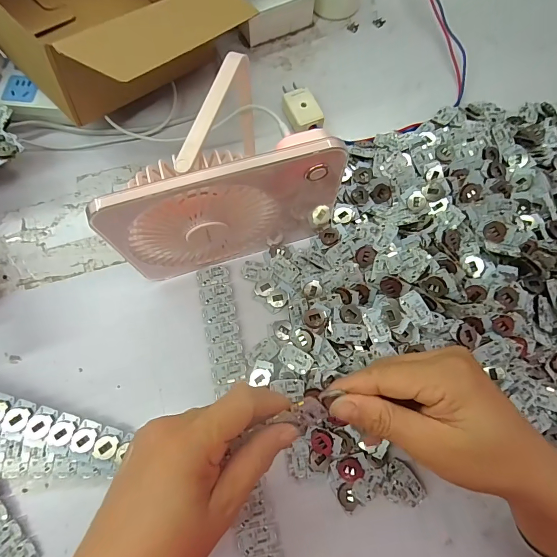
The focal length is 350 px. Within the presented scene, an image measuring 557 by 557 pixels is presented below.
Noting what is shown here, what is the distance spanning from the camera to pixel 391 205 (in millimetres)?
356

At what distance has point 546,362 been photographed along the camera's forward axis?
30.5 centimetres

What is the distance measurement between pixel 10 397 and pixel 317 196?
316 millimetres

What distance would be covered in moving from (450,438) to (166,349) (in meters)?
0.23

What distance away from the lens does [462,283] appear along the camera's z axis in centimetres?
31.1

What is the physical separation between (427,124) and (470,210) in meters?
0.12

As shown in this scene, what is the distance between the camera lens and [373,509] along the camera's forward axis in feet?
0.92

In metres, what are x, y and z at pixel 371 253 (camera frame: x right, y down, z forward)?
(0.086, -0.024, 0.328)

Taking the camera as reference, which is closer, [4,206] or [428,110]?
[4,206]

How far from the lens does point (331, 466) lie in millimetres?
286

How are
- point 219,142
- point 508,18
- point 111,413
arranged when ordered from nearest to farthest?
point 111,413, point 219,142, point 508,18

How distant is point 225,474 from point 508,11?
630mm

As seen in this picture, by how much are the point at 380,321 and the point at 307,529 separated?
0.571ft

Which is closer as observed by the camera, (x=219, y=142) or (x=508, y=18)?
(x=219, y=142)

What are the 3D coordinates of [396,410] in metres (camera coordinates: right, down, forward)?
(0.071, 0.079, 0.210)

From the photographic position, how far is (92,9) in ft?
1.35

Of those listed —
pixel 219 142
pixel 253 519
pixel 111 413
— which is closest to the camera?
pixel 253 519

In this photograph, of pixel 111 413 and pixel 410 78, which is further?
pixel 410 78

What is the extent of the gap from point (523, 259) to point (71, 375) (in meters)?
0.41

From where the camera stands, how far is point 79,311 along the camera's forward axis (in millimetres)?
333

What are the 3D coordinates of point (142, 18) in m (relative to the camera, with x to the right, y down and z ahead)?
(-0.115, -0.220, 0.298)

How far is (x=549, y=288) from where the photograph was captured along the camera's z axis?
0.31 metres

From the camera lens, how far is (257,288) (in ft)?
1.09
